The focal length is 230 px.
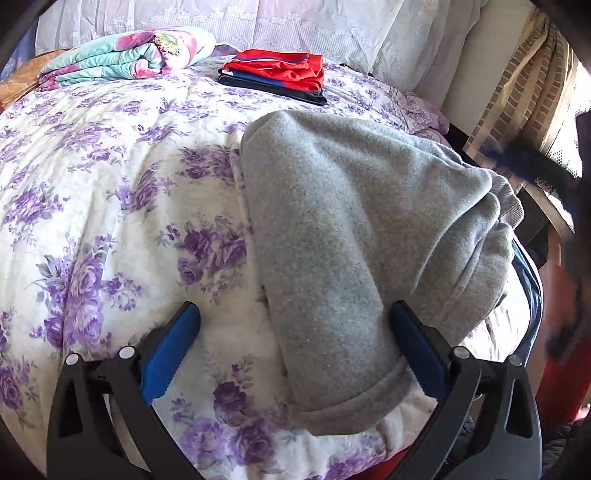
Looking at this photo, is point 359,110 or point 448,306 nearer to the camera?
point 448,306

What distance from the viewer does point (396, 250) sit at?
0.111 meters

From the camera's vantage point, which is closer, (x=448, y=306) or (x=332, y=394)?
(x=332, y=394)

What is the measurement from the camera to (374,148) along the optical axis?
0.472ft

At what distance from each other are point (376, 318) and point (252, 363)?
0.189 ft

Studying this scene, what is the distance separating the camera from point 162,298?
3.65 inches

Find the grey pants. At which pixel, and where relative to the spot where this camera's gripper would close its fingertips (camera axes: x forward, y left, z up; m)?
[343,236], offset (-0.027, -0.023, 0.037)

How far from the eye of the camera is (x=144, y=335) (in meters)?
0.077

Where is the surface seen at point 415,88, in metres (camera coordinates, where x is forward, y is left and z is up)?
(0.735, -0.549, 0.692)

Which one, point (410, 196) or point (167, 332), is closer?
point (167, 332)

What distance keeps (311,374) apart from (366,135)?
15.4 cm

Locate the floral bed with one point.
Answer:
[92,177]

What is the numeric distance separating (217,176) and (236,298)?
107mm

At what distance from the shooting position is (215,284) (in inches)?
4.30

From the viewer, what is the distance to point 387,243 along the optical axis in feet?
0.373

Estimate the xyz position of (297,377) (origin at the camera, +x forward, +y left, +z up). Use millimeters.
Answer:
(81, -2, -56)

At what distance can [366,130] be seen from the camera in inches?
5.81

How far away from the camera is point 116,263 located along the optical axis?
0.091 m

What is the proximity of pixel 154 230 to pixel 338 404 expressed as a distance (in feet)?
0.420
